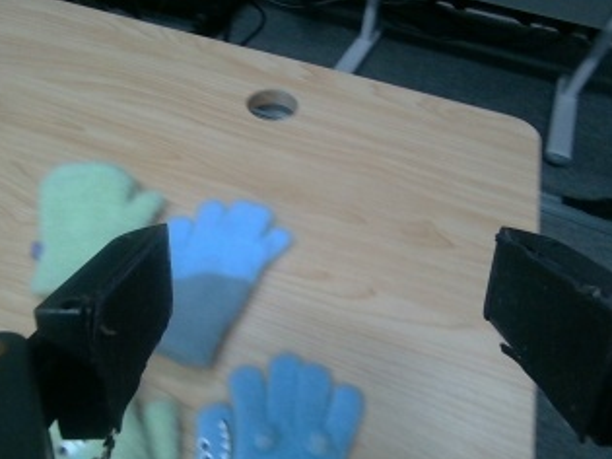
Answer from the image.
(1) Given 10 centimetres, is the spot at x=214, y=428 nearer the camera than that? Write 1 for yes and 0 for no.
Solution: 0
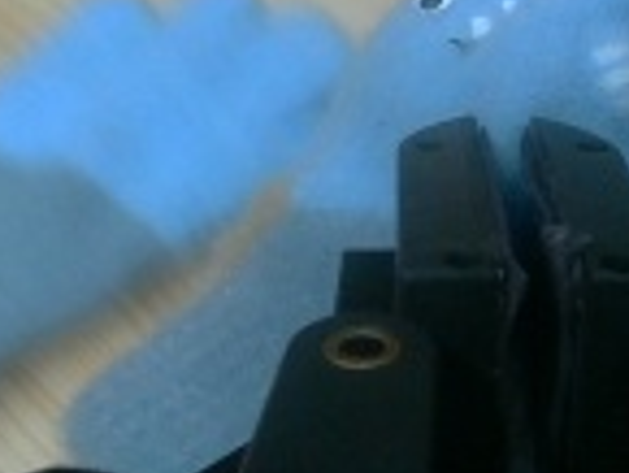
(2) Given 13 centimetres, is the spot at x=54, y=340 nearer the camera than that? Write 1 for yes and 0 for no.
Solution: 0
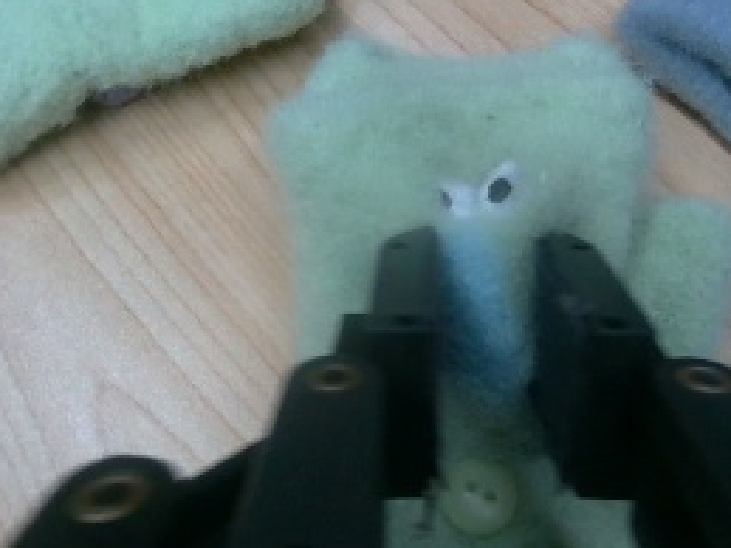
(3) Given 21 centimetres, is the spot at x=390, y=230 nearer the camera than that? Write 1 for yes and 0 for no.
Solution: 1
